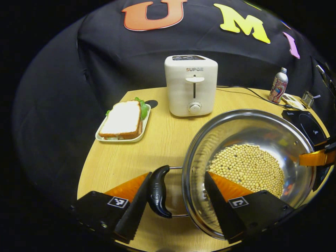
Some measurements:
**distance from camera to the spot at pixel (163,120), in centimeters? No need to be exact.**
29 centimeters.

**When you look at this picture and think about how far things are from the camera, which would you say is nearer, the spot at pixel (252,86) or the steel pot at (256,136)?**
The steel pot at (256,136).

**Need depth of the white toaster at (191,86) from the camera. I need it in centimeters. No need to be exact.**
21 centimeters.

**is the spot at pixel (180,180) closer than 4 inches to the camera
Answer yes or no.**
No.

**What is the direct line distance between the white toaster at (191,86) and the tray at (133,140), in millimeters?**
177 millimeters.

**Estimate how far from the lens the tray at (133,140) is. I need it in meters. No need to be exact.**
0.23 meters.

